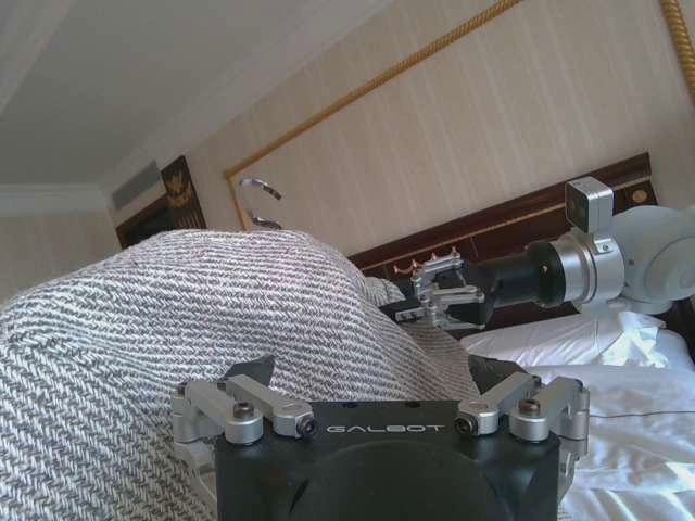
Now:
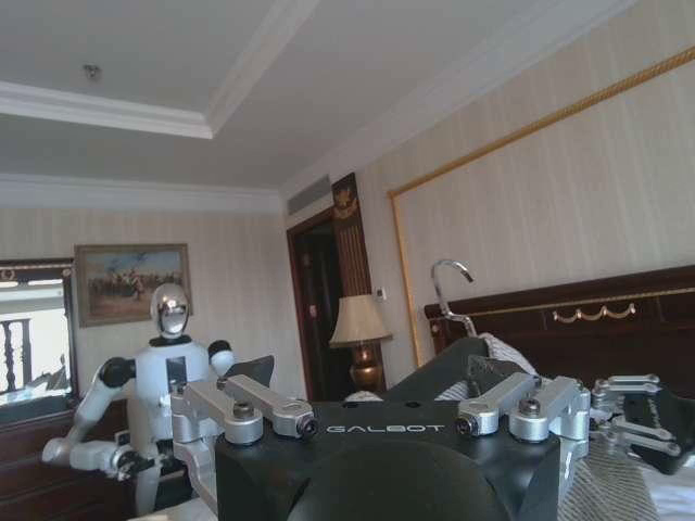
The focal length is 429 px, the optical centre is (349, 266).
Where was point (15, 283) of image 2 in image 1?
out of view
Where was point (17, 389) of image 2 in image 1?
out of view
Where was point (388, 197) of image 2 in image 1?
[224, 178]
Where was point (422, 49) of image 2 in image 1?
[236, 18]
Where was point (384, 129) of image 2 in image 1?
[210, 107]
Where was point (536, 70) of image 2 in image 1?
[349, 41]
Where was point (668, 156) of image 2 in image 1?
[464, 116]
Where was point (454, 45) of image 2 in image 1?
[268, 15]
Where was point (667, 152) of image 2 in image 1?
[463, 112]
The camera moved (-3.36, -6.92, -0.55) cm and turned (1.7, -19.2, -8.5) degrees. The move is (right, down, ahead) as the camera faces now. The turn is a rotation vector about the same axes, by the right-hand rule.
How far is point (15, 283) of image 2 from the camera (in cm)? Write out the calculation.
Match in image 1: out of view, so can't triangulate
Depth by eye ≈ 287.6 cm
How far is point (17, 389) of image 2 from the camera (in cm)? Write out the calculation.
Match in image 1: out of view, so can't triangulate
Depth by eye ≈ 278.9 cm
